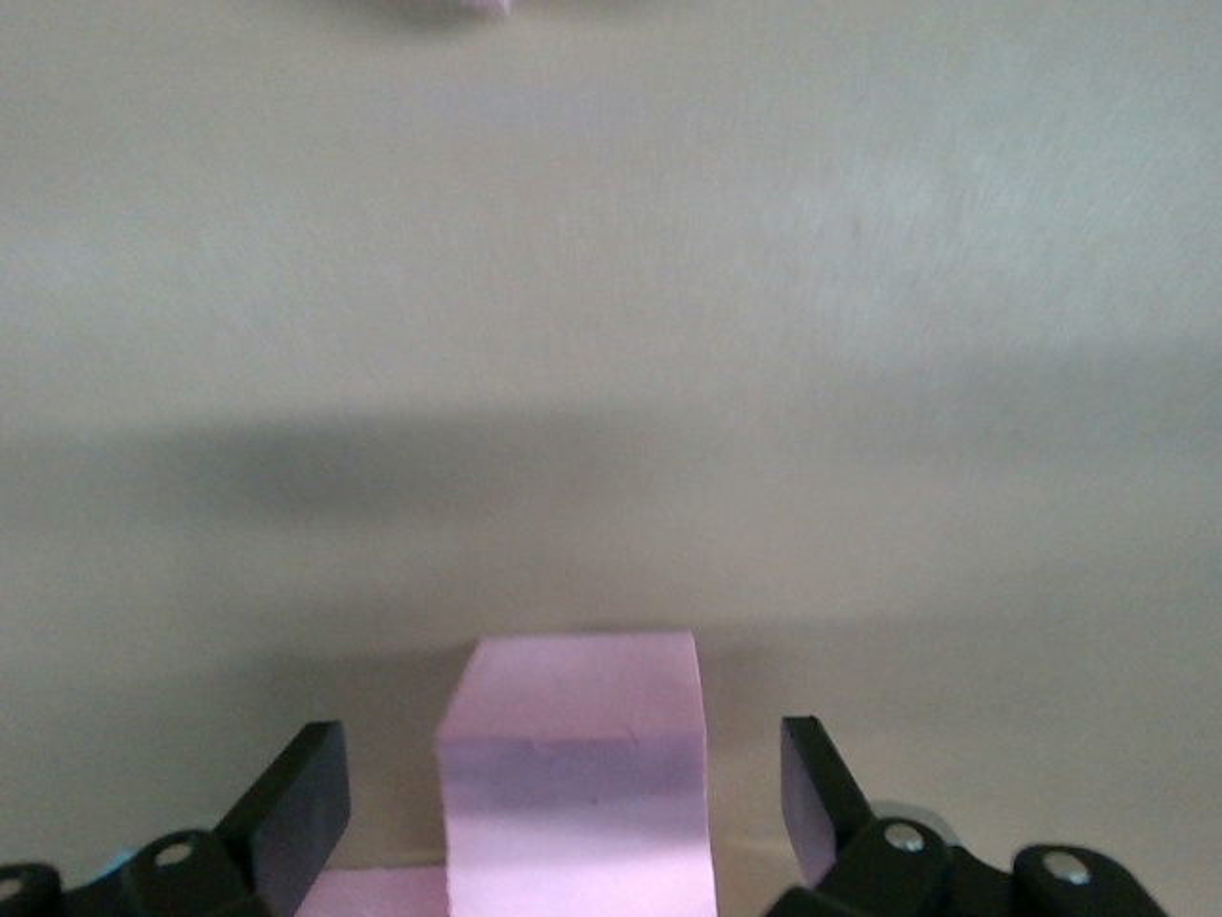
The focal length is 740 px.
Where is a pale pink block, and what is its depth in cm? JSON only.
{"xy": [569, 736], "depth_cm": 16.1}
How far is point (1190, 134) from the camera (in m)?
0.192
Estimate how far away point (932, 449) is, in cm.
20.8
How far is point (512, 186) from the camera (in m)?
0.202
